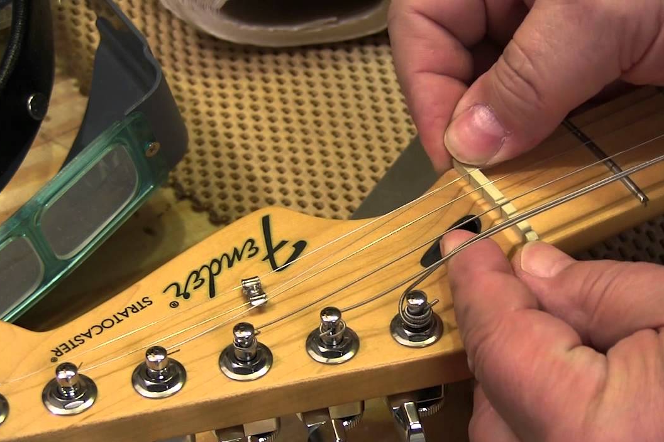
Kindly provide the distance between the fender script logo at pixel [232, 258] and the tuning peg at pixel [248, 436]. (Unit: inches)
2.1
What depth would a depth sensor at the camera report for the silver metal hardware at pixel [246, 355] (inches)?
13.4
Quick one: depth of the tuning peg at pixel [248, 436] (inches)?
13.8
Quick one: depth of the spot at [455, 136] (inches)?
15.2
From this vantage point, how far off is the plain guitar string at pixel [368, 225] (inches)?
14.9
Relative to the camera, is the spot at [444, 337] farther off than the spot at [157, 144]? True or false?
false
